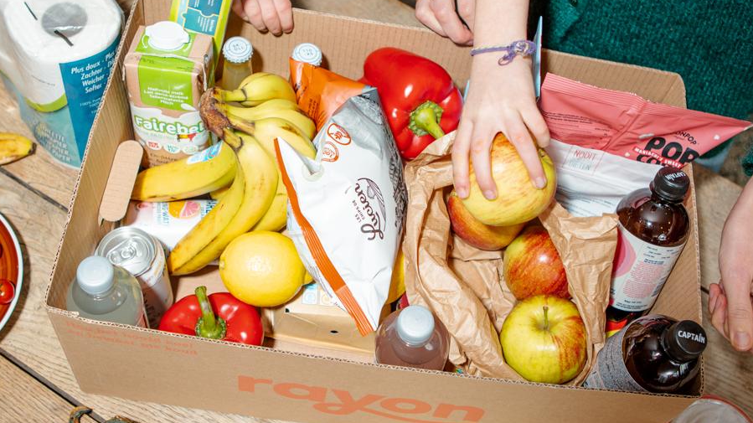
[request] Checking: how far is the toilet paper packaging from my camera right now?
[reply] 80.9 cm
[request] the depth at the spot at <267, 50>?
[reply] 97.7 cm
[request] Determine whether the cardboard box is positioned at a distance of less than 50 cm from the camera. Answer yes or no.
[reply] no
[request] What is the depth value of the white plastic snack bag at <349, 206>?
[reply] 78.6 cm
